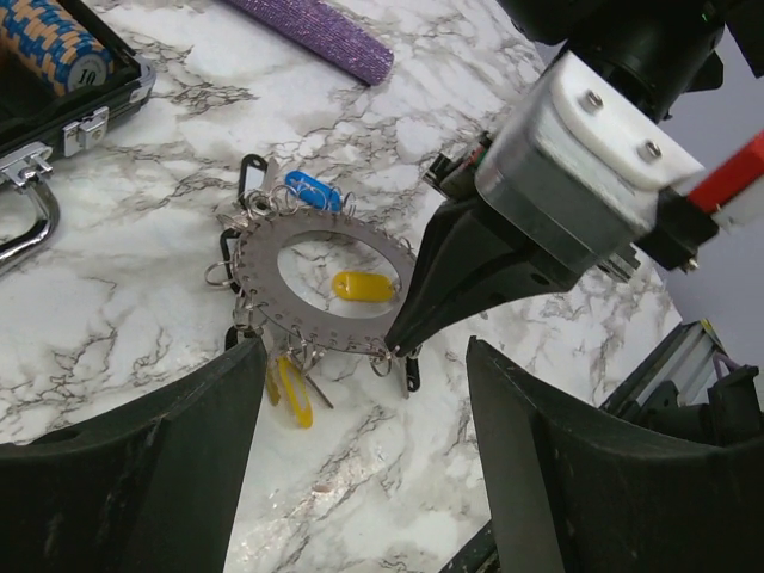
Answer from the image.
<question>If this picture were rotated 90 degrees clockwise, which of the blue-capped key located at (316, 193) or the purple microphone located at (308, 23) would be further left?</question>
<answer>the blue-capped key</answer>
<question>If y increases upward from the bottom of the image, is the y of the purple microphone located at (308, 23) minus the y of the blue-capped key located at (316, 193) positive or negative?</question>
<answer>positive</answer>
